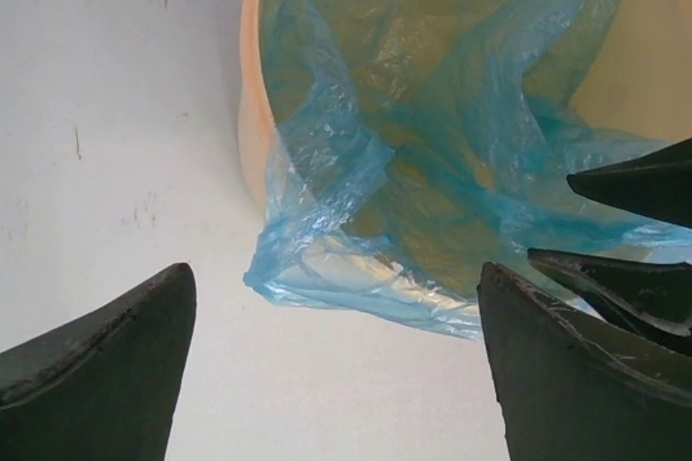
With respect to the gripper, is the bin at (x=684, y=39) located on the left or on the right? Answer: right
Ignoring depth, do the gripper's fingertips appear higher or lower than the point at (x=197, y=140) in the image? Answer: lower
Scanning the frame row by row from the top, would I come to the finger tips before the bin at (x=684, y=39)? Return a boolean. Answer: false
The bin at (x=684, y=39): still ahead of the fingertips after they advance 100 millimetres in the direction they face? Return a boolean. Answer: true
